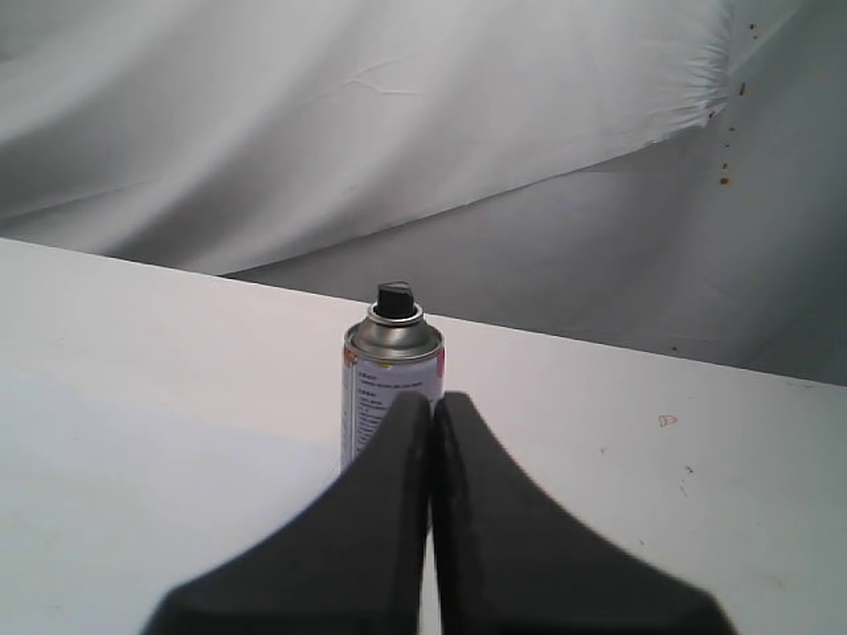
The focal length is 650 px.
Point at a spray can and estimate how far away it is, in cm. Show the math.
Pixel: (387, 384)
Opposite edges: (341, 375), (442, 377)
Size in pixels = √((442 − 341)² + (377 − 375)²) = 101 px
True size ≈ 5.6 cm
Distance from the camera = focal length × true size ÷ size in pixels = 650 × 5.6 ÷ 101 = 36.0 cm
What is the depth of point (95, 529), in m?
0.404
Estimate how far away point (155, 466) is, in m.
0.466
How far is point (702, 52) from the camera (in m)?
0.847
